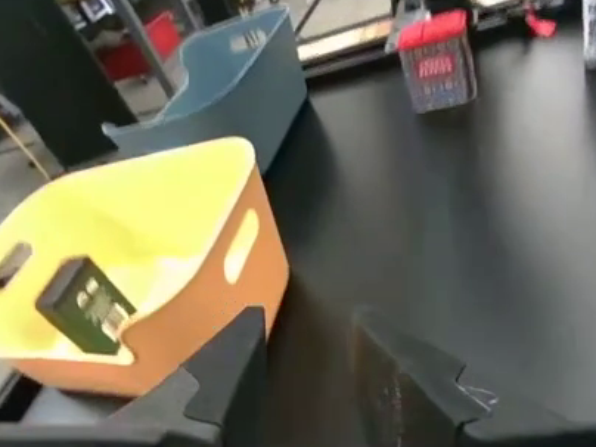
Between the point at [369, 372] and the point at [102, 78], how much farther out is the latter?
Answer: 2.6 meters
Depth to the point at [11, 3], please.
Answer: 2.6 meters
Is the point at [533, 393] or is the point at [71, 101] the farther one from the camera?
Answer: the point at [71, 101]
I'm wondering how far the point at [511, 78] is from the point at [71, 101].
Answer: 3.0 meters
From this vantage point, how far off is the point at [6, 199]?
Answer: 3.5 meters
